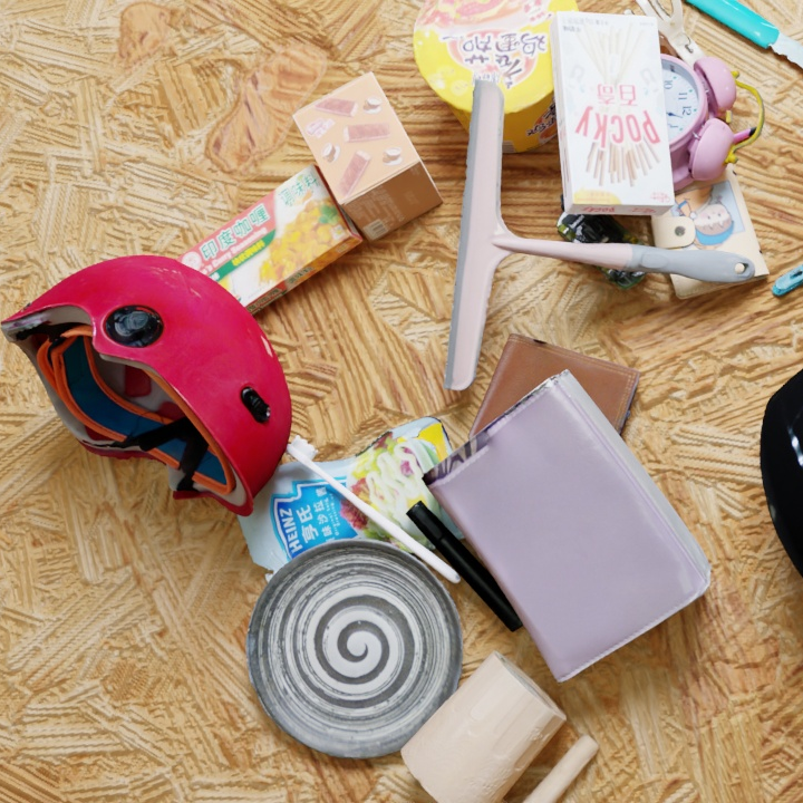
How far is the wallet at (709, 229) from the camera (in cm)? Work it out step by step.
Edge pixels: (691, 189), (725, 288)
Actual span ≈ 9.1 cm
Span in pixels = √((725 - 691)² + (288 - 189)²) = 105 px
Focal length ≈ 1020 px
Distance = focal length × actual span / span in pixels = 1020 × 9.1 / 105 = 88.4 cm
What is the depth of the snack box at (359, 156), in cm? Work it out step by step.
Edge pixels: (329, 93), (402, 225)
Actual span ≈ 13.1 cm
Span in pixels = √((402 - 329)² + (225 - 93)²) = 151 px
Distance = focal length × actual span / span in pixels = 1020 × 13.1 / 151 = 88.5 cm
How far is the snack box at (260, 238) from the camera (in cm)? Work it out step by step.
Edge pixels: (184, 264), (319, 173)
Actual span ≈ 14.3 cm
Span in pixels = √((319 - 184)² + (264 - 173)²) = 163 px
Distance = focal length × actual span / span in pixels = 1020 × 14.3 / 163 = 89.5 cm
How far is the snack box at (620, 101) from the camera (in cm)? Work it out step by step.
Edge pixels: (601, 14), (620, 215)
Actual span ≈ 15.9 cm
Span in pixels = √((620 - 601)² + (215 - 14)²) = 202 px
Distance = focal length × actual span / span in pixels = 1020 × 15.9 / 202 = 80.3 cm
